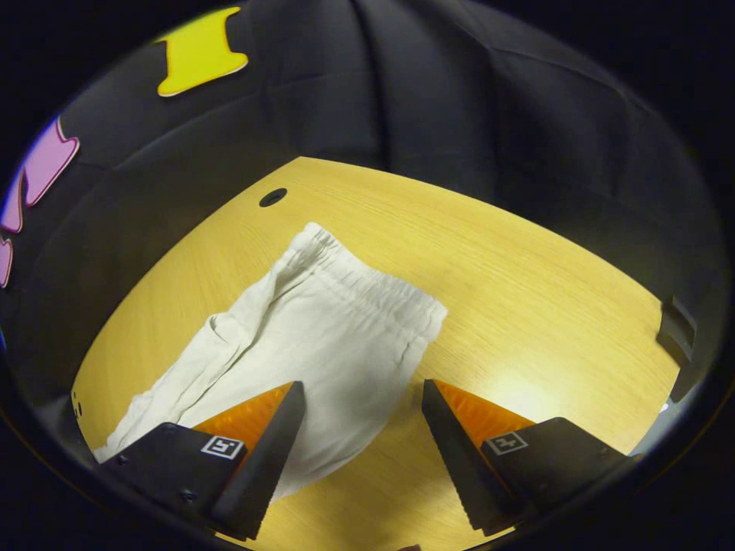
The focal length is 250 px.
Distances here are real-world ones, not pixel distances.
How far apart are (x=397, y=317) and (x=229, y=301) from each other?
7.89 inches

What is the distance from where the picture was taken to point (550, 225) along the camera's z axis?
0.461 metres

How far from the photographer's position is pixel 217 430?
68 millimetres

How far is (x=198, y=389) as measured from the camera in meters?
0.170

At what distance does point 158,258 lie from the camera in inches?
15.91

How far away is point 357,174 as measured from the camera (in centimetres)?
36.0

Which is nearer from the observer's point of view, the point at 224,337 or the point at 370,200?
the point at 224,337

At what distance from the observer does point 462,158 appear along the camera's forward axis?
49.1cm

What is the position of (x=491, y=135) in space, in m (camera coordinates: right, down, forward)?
(0.280, -0.352, 0.408)

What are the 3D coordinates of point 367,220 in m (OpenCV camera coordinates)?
(0.001, -0.070, 0.270)

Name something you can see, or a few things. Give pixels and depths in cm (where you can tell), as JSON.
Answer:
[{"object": "gathered waist", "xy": [370, 282], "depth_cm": 20.6}, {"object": "dark fitting", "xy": [674, 329]}, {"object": "trousers", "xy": [291, 345], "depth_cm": 18.9}]

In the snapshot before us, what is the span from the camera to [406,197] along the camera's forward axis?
11.03 inches

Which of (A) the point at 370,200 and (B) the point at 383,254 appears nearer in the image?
(B) the point at 383,254

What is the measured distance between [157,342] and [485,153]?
2.427 feet

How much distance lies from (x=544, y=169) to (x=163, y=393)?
2.502ft

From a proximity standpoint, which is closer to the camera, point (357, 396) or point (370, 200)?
point (357, 396)

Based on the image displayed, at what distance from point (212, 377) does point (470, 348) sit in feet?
0.727

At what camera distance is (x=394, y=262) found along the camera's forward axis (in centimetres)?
21.7
